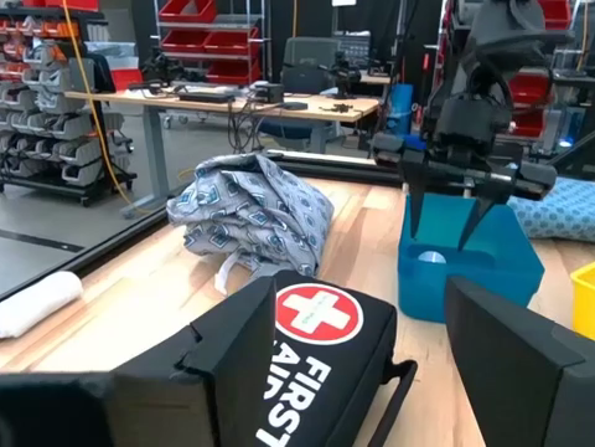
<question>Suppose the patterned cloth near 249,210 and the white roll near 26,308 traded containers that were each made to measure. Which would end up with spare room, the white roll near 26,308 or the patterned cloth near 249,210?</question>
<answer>the white roll</answer>
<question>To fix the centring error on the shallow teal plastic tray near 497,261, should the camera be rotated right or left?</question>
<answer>right</answer>
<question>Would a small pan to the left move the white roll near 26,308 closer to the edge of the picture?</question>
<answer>no</answer>
